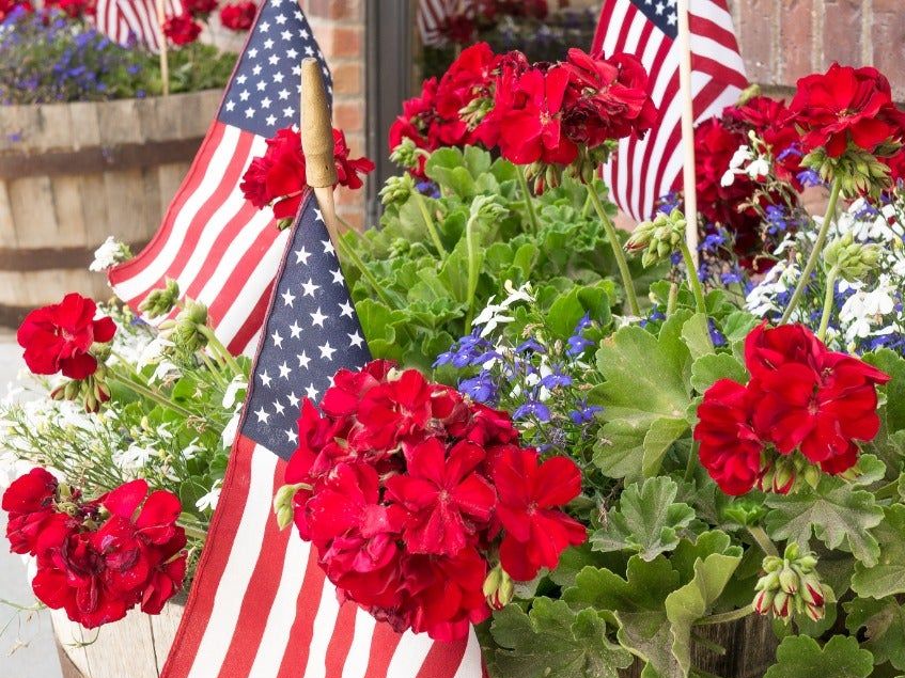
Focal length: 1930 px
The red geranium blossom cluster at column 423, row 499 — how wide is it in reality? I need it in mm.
103 mm

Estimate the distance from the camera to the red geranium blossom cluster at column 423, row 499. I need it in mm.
680 mm

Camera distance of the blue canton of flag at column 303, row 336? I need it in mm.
774 mm

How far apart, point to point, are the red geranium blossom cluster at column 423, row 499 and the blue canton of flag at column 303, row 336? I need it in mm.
125 mm

